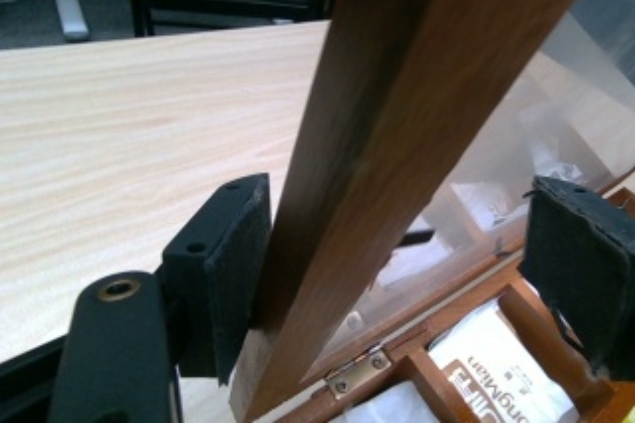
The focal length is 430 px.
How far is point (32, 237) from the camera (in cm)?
21.1
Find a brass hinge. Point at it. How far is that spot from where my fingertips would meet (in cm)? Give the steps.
Where the fingertips would meet: at (399, 213), depth ≈ 11.4 cm
Brass hinge: at (370, 364), depth ≈ 15.4 cm
Ahead = object depth - fingertip depth = 15.4 - 11.4 = 4.0 cm
Right of the fingertips ≈ -0.7 cm
Down from the fingertips ≈ 5.7 cm
Straight-line distance = √(ahead² + right² + down²) = √(4.0² + (-0.7)² + 5.7²) = 7.0 cm
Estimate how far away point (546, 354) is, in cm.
18.2
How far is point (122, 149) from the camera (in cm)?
26.6
